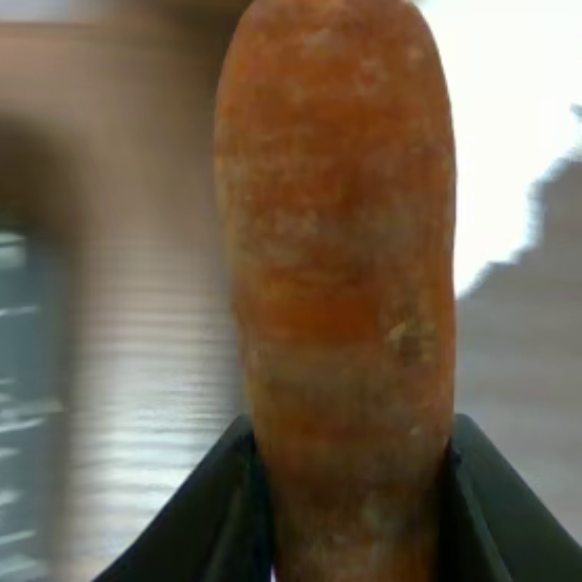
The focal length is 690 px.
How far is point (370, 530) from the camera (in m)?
0.075
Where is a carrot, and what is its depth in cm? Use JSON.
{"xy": [335, 141], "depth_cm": 6.6}
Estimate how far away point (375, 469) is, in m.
0.073
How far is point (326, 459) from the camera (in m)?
0.073
